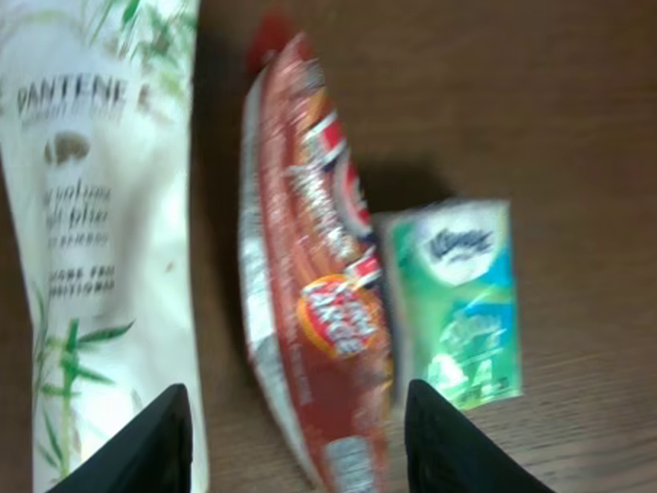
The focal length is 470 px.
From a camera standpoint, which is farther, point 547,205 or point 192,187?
point 547,205

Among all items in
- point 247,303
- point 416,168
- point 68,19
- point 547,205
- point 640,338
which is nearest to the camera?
point 68,19

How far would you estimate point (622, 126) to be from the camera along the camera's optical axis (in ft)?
0.758

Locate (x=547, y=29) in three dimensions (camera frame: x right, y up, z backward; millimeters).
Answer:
(98, 98, -215)

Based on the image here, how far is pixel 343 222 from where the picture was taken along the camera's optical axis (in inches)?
6.04

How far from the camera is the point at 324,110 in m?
0.139

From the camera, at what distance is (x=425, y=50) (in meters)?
0.196

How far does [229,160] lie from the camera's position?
0.564 ft

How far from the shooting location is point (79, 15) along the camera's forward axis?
0.404ft

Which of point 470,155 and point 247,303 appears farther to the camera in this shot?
point 470,155

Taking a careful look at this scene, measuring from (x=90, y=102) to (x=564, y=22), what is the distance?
0.207 metres

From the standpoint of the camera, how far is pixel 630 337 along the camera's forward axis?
23.7cm

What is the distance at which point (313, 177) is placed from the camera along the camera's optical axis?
0.467 feet

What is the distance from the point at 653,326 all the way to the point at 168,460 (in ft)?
0.815

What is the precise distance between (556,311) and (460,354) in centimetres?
7.9

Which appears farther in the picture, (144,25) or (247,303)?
(247,303)

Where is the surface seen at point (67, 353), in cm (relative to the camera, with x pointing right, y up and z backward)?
(-6.5, -2.7, -11.3)

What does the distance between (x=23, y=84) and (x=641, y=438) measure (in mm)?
299

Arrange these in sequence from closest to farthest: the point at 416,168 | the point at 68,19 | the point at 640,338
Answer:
the point at 68,19 → the point at 416,168 → the point at 640,338

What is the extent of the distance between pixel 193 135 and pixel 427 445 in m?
0.132

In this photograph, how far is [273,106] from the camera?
0.136 m

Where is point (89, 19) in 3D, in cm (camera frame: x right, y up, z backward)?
(-6.5, 6.2, -12.3)

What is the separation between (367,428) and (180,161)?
0.111 m
